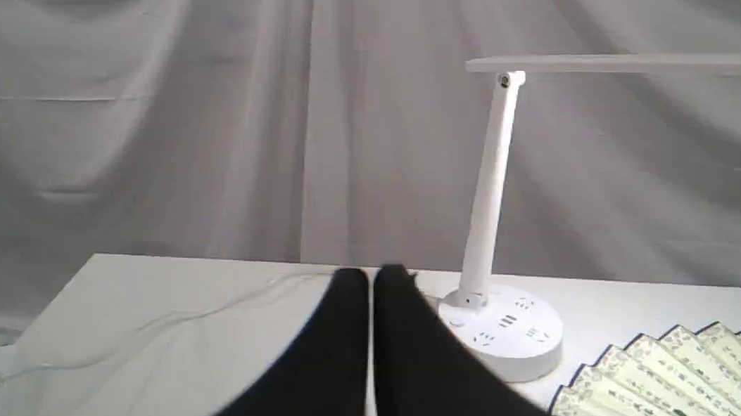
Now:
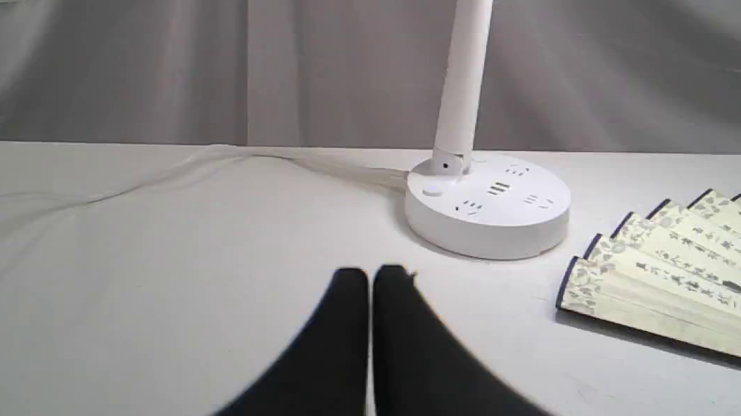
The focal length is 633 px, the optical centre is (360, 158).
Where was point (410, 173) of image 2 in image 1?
[441, 302]
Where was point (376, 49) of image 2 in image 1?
[417, 148]
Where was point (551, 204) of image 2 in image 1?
[547, 338]
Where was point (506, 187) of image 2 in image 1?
[513, 320]
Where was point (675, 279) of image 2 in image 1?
[636, 406]
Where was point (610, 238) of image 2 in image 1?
[591, 367]
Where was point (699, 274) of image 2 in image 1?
[656, 402]
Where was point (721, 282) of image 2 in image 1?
[672, 409]
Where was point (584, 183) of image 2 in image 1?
[579, 311]
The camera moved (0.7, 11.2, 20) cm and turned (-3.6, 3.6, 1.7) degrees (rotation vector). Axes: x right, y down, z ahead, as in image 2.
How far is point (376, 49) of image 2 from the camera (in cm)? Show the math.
In image 1: (417, 148)
Lens distortion: small
With the camera's turn undone = (417, 148) rotated by (3.6, -3.6, -1.7) degrees = (376, 107)
Disparity in y = 107 − 49 = 58 px
Pixels from centre = 107 − 158 = -51 px
Depth = (focal length × move down − pixels from centre × move ahead) / disparity = (633 × 11.2 − (-51) × 20) / 58 = (7089.6 − (-1020)) / 58 = 8109.6 / 58 = 139.8 cm
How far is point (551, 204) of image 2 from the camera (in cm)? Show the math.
In image 1: (547, 338)
Lens distortion: small
With the camera's turn undone = (547, 338) rotated by (3.6, -3.6, -1.7) degrees = (506, 288)
Disparity in y = 288 − 204 = 84 px
Pixels from centre = 288 − 158 = 130 px
Depth = (focal length × move down − pixels from centre × move ahead) / disparity = (633 × 11.2 − 130 × 20) / 84 = (7089.6 − 2600) / 84 = 4489.6 / 84 = 53.4 cm
